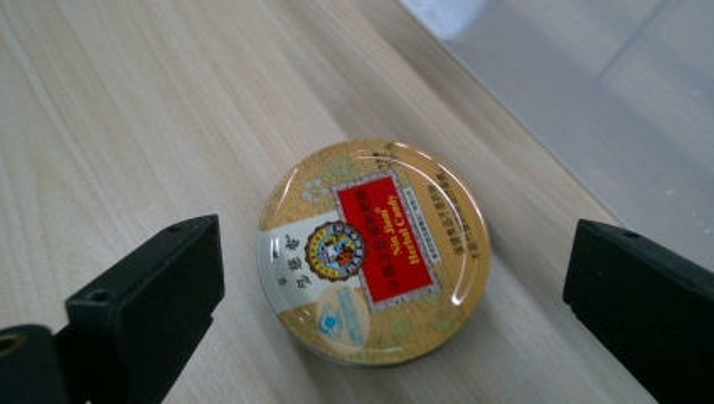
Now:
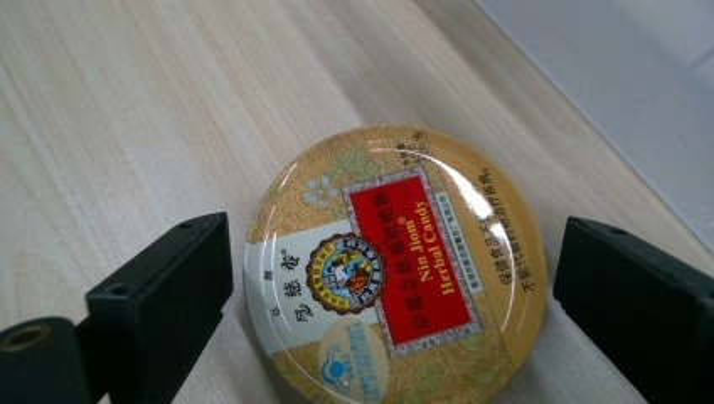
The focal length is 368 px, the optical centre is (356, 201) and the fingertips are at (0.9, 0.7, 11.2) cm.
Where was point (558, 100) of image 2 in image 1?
[506, 117]
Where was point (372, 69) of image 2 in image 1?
[355, 97]
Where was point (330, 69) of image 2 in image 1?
[321, 98]
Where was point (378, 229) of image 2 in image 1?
[359, 217]
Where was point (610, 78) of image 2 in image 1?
[547, 97]
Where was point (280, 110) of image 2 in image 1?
[280, 131]
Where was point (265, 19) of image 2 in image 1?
[266, 59]
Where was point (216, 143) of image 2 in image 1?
[229, 160]
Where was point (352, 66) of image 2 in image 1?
[338, 95]
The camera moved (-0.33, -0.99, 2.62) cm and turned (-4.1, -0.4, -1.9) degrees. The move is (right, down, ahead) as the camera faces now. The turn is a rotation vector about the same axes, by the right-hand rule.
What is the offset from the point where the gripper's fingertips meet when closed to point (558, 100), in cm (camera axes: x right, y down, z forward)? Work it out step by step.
Same point in image 1: (506, 117)
Lens distortion: small
Corrected for the turn = (506, 117) rotated by (4.1, 0.4, 1.9) degrees = (515, 94)
Parallax in x = 515 - 558 = -43 px
Pixels from centre = 515 - 356 = 159 px
Depth = (focal length × move right - pixels from centre × move ahead) / parallax = (368 × (-0.33) - 159 × 2.62) / (-43) = (-121.44 - 416.58) / (-43) = -538.02 / (-43) = 12.5 cm
Right of the camera = (x - centre x) × depth / focal length = (558 - 356) × 12.5 / 368 = 6.9 cm
Down from the camera = (y - centre y) × depth / focal length = (100 - 201) × 12.5 / 368 = -3.4 cm
From the fingertips = (right, down, depth) - fingertips = (6.9, -3.4, 12.5) - (0.9, 0.7, 11.2) = (6.0, -4.1, 1.3) cm
Would closing now pinch that exact spot? no
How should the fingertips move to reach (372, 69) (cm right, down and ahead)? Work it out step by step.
Same point in image 1: (355, 97)
Lens distortion: small
Corrected for the turn = (355, 97) rotated by (4.1, 0.4, 1.9) degrees = (362, 68)
Parallax in x = 362 - 372 = -10 px
Pixels from centre = 362 - 356 = 6 px
Depth = (focal length × move right - pixels from centre × move ahead) / parallax = (368 × (-0.33) - 6 × 2.62) / (-10) = (-121.44 - 15.72) / (-10) = -137.16 / (-10) = 13.7 cm
Right of the camera = (x - centre x) × depth / focal length = (372 - 356) × 13.7 / 368 = 0.6 cm
Down from the camera = (y - centre y) × depth / focal length = (69 - 201) × 13.7 / 368 = -4.9 cm
From the fingertips = (right, down, depth) - fingertips = (0.6, -4.9, 13.7) - (0.9, 0.7, 11.2) = (-0.3, -5.6, 2.5) cm
Would closing now pinch that exact spot? no
